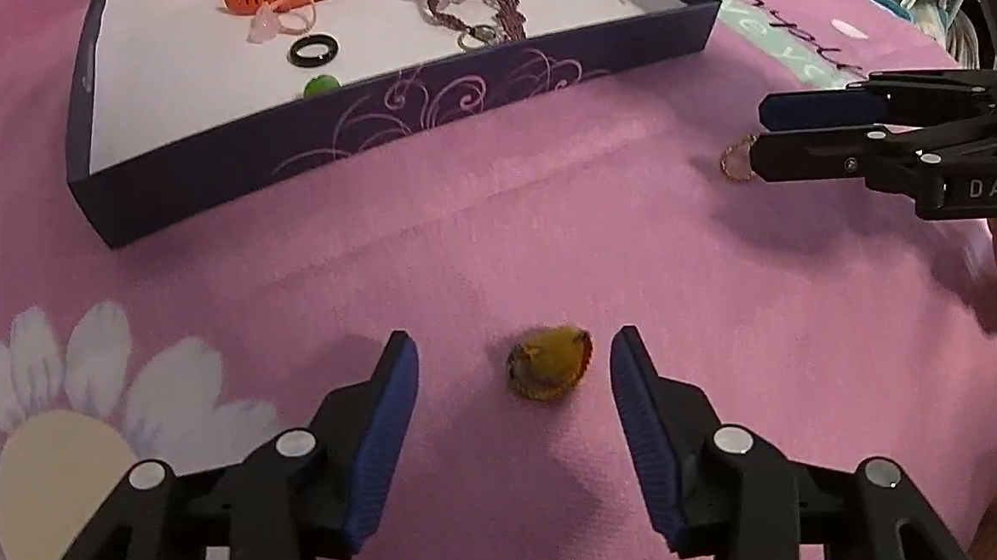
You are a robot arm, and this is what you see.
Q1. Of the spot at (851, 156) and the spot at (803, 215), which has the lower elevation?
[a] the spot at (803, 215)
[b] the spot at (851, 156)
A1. a

